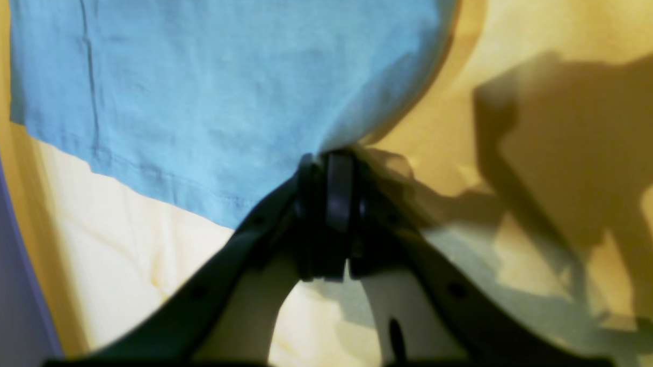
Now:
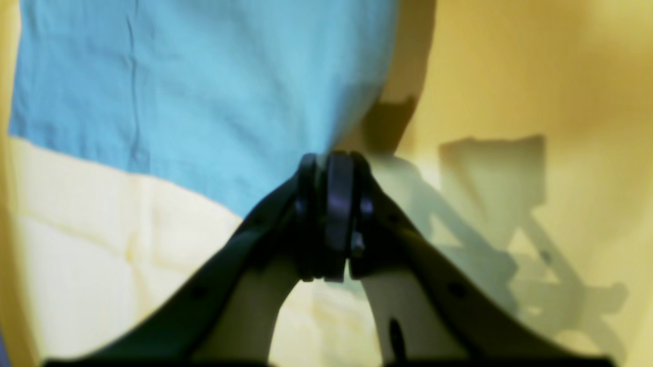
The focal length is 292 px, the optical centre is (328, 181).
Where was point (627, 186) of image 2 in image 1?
out of view
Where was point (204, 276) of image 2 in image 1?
on the gripper
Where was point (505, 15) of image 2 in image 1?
out of view
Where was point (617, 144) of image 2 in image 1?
out of view
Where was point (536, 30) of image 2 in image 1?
out of view
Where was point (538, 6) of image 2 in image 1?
out of view
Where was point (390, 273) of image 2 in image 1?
on the gripper
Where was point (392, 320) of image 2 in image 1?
on the gripper
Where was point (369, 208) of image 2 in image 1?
on the gripper
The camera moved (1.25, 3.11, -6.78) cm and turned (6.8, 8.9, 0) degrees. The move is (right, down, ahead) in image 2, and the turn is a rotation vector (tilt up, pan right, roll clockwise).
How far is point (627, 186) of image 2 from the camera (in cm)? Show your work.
In image 1: out of view, so can't triangulate
Depth ≈ 12.4 cm
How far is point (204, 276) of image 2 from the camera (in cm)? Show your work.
In image 1: it moves with the camera, so can't triangulate
Depth ≈ 6.4 cm
